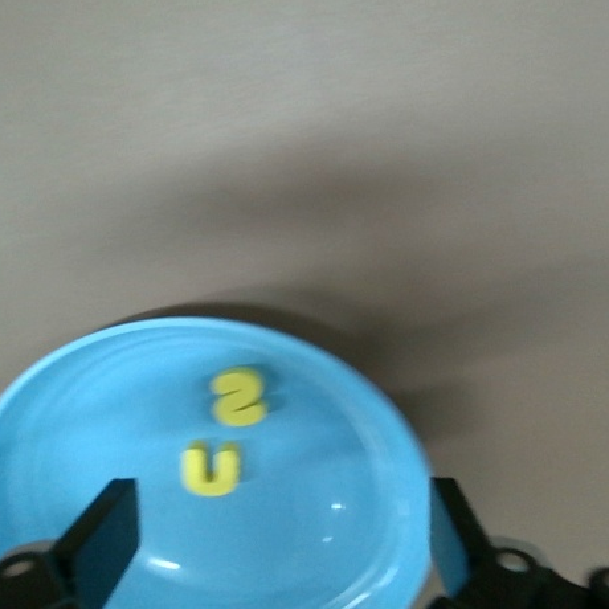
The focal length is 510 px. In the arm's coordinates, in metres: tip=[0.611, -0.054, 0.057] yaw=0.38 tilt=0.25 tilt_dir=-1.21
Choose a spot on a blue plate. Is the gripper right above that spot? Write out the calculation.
Blue plate: at (327, 505)
Where the gripper would land: (293, 402)
Offset right in the picture ≈ 0.014 m
Offset up in the picture ≈ -0.054 m
Picture right, in the arm's axes = (cos(yaw), sin(yaw)) = (cos(0.38), sin(0.38)) = (0.929, 0.371)
Picture up, in the arm's axes = (-sin(yaw), cos(yaw)) = (-0.371, 0.929)
Move = offset right × picture right + offset up × picture up = 0.014 × (0.929, 0.371) + (-0.054) × (-0.371, 0.929) = (0.033, -0.045) m
Target = tip + move = (0.611, -0.054) + (0.033, -0.045) = (0.644, -0.099) m
Distance to move = √(0.033² + (-0.045)²) = 0.056 m
Lined up (within 0.02 m)? 0.056 ≥ 0.02, so no
